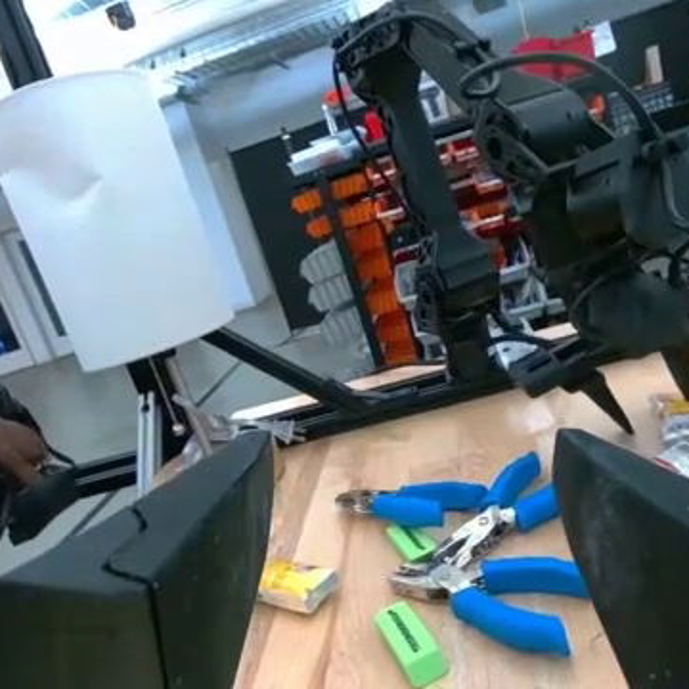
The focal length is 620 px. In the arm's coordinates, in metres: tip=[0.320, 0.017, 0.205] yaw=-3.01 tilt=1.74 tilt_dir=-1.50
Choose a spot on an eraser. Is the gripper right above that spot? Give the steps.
Eraser: at (408, 638)
Where the gripper would land: below the picture
Error right in the picture ~ -0.034 m
Error up in the picture ~ 0.212 m
Picture right, in the arm's axes = (cos(yaw), sin(yaw)) = (cos(-3.01), sin(-3.01)) = (-0.991, -0.131)
Picture up, in the arm's axes = (-sin(yaw), cos(yaw)) = (0.131, -0.991)
Move = error right * picture right + error up * picture up = -0.034 * (-0.991, -0.131) + 0.212 * (0.131, -0.991) = (0.061, -0.206) m
New position = tip + move = (0.320, 0.017) + (0.061, -0.206) = (0.381, -0.189) m
Length of the move = sqrt(0.061**2 + (-0.206)**2) = 0.215 m
Lined up (within 0.02 m)? 0.215 >= 0.02, so no
